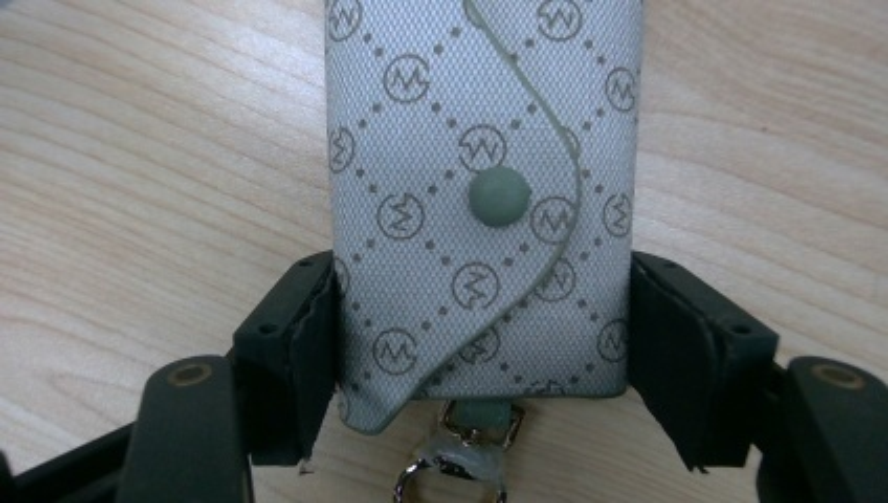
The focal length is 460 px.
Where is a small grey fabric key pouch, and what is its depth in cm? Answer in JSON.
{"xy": [482, 189], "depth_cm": 7.3}
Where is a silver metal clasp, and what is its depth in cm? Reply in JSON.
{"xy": [461, 464], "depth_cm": 9.5}
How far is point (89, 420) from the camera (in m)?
0.116
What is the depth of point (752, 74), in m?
0.109
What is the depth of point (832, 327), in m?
0.114
